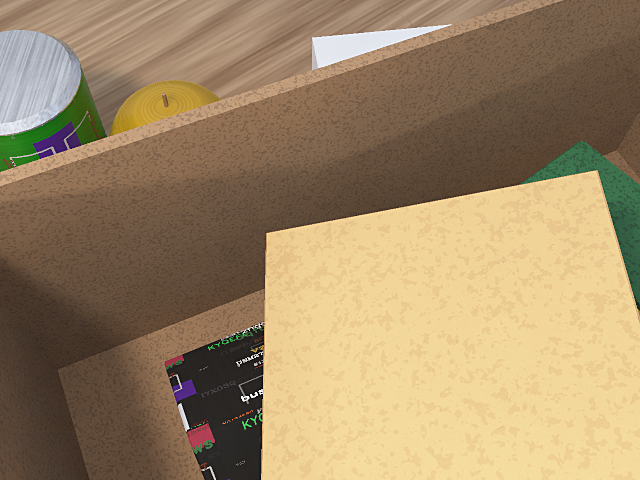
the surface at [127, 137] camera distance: 29.3 centimetres
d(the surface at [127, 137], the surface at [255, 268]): 14.5 centimetres
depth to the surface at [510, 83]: 37.6 centimetres
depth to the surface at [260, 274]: 42.9 centimetres
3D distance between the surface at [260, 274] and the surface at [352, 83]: 14.8 centimetres
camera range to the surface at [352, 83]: 32.1 centimetres
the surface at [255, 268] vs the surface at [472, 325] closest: the surface at [472, 325]
